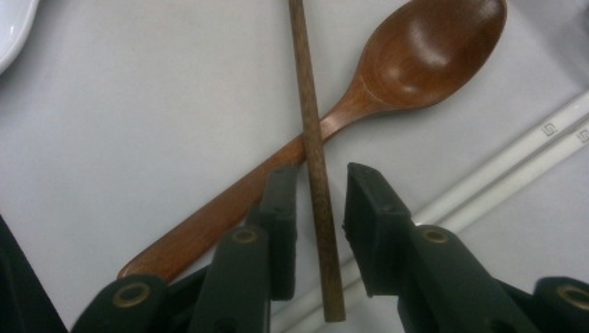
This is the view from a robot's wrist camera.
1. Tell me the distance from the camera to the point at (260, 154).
12.4 cm
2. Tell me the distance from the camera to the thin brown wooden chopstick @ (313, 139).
11.3 cm
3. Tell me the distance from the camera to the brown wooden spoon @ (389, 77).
11.8 cm
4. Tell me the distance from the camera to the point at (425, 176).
12.5 cm
